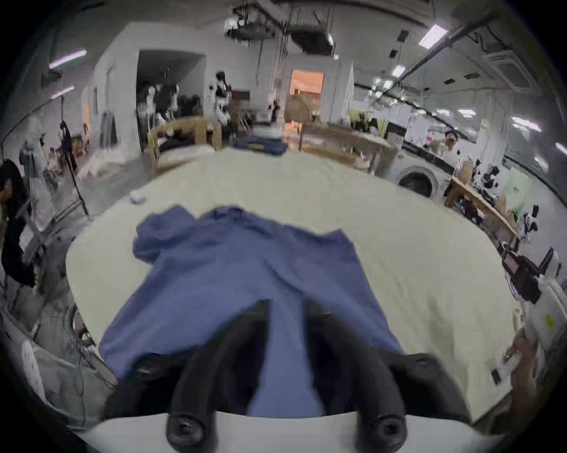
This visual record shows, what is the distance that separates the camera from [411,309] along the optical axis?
0.241m

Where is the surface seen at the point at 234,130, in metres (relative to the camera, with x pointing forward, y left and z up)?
(3.053, 1.028, 2.019)

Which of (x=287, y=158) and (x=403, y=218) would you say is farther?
(x=287, y=158)

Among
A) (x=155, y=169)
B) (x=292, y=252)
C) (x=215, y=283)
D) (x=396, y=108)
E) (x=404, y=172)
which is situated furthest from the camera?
(x=396, y=108)

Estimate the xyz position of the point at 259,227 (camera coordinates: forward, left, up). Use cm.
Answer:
(34.6, 5.0, -0.1)

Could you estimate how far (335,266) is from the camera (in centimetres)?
30.5

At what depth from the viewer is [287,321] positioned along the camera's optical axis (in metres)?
0.207

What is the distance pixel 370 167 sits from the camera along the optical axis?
4.846 ft

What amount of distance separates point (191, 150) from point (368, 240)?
142.3cm

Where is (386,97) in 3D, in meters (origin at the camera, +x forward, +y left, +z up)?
(4.475, -4.040, 5.096)

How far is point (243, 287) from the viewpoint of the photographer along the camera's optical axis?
0.238 m

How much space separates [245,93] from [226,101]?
1968 mm

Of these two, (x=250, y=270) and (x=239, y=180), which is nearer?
(x=250, y=270)

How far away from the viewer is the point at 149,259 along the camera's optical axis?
0.238m

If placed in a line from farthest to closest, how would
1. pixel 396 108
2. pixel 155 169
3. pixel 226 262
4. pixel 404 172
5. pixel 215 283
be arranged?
pixel 396 108 → pixel 404 172 → pixel 155 169 → pixel 226 262 → pixel 215 283

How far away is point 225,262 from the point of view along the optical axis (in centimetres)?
26.9

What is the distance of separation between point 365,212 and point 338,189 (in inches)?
5.64

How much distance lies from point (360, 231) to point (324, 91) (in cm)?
620.1

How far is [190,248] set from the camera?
0.272 meters

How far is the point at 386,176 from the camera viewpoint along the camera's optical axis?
1234 mm

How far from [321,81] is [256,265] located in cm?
652.9

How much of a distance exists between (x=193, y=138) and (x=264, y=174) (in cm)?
243.6

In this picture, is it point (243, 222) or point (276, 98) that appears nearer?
point (243, 222)
